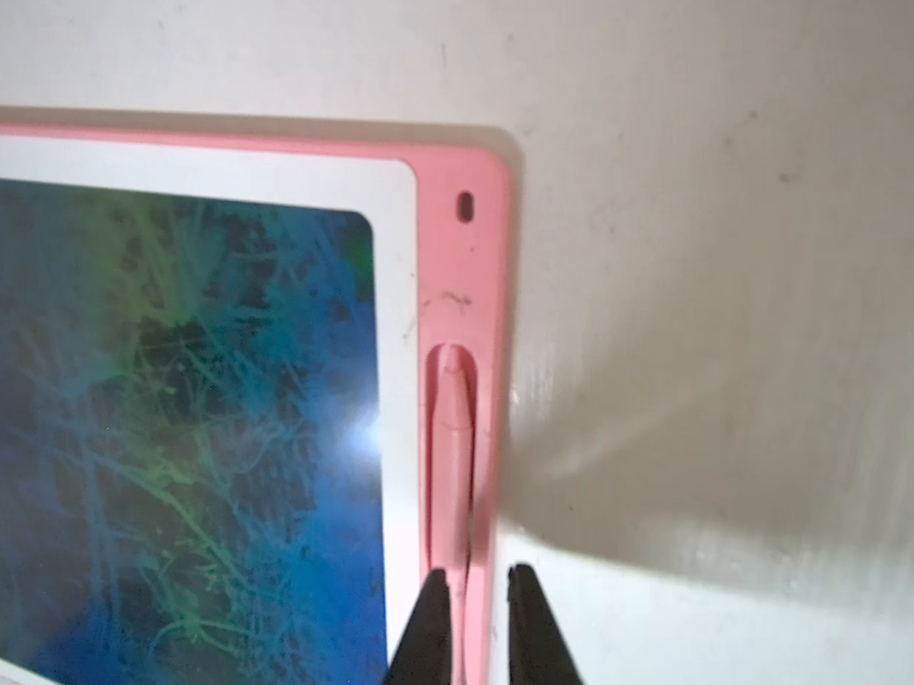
**Question:** Is the gripper's aim off the pink stylus at column 452, row 436 by no more than 12 millimetres?
**Answer:** Nope.

**Question:** Along the line the hand is pointing, how far ahead of the fingertips does the pink stylus at column 452, row 436 lie?
**Answer:** 14 millimetres.

